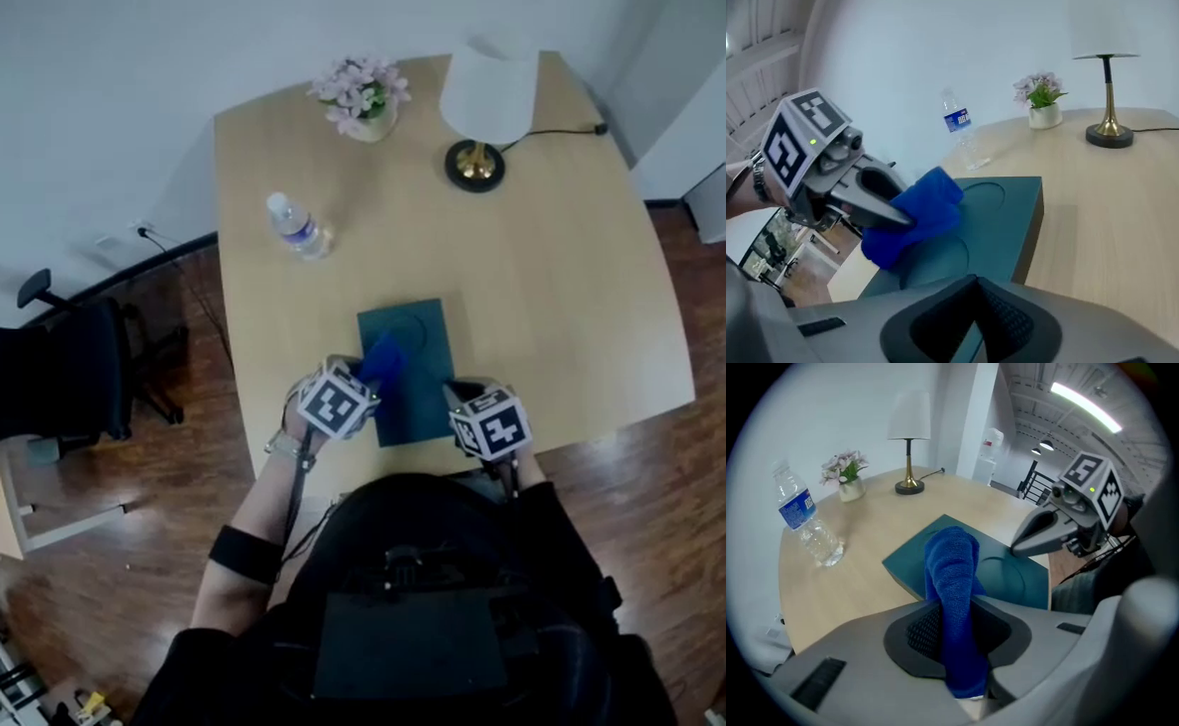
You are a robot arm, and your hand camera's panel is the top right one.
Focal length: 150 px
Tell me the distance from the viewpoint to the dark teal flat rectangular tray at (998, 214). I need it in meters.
Approximately 0.153 m

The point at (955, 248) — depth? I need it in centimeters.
Approximately 14.1 cm

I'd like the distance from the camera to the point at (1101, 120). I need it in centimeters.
Approximately 36.6 cm

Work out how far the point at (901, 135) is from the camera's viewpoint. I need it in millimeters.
Approximately 1376 mm

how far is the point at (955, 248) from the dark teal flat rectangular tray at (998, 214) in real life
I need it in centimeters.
Approximately 5.8 cm

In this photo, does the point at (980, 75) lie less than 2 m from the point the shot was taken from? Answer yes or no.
Yes

